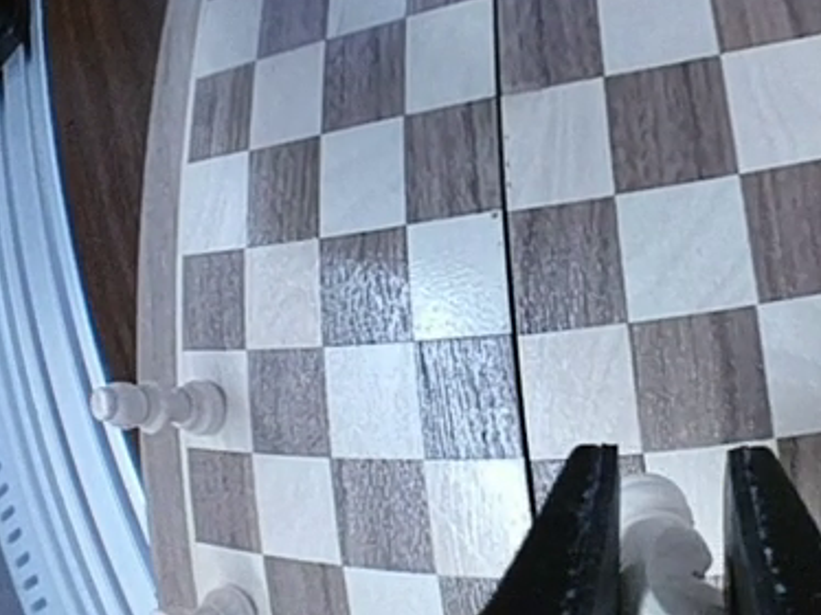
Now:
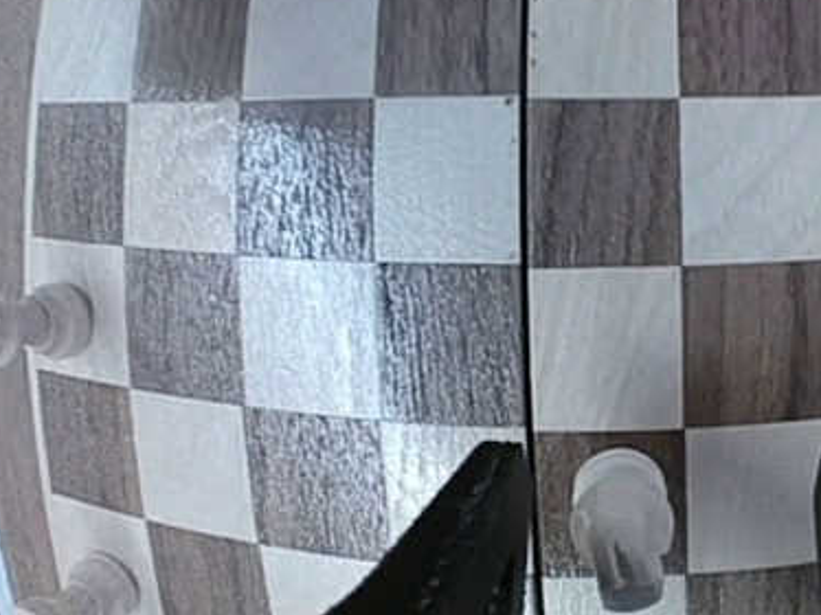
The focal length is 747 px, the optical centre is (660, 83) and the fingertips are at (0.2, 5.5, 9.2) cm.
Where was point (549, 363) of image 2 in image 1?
[538, 406]
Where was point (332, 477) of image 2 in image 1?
[392, 507]
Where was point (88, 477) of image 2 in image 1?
[222, 526]
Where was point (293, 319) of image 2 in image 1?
[361, 389]
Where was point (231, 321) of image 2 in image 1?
[320, 395]
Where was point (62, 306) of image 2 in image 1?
[202, 394]
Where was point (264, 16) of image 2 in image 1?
[330, 176]
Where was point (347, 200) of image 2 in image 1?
[394, 300]
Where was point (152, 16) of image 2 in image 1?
[256, 185]
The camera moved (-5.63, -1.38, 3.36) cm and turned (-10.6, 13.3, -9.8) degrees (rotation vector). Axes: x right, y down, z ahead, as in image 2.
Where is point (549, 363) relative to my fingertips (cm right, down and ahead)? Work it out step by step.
Match in image 1: (538, 406)
Lens distortion: noticeable, but triangulation still works here
With the camera's turn undone = (538, 406) rotated by (10.6, -13.3, 9.8) degrees = (319, 230)
Disparity in x = 319 − 549 = -230 px
Pixels from centre = 319 − 660 = -341 px
Depth = (focal length × move right − pixels from centre × move ahead) ÷ disparity = (747 × (-5.63) − (-341) × 3.36) ÷ (-230) = (-4205.61 − (-1145.76)) ÷ (-230) = -3059.85 ÷ (-230) = 13.3 cm
Right of the camera ≈ -2.1 cm
Down from the camera ≈ 5.3 cm
Offset = (right, down, depth) − fingertips = (-2.1, 5.3, 13.3) − (0.2, 5.5, 9.2) = (-2.3, -0.2, 4.1) cm
Between the fingers? no
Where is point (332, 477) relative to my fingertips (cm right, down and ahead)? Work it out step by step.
Match in image 1: (392, 507)
Lens distortion: too large to triangulate
Depth ≈ 12.1 cm
Right of the camera ≈ -6.3 cm
Down from the camera ≈ 7.6 cm
Offset = (right, down, depth) − fingertips = (-6.3, 7.6, 12.1) − (0.2, 5.5, 9.2) = (-6.5, 2.1, 2.9) cm
Between the fingers? no
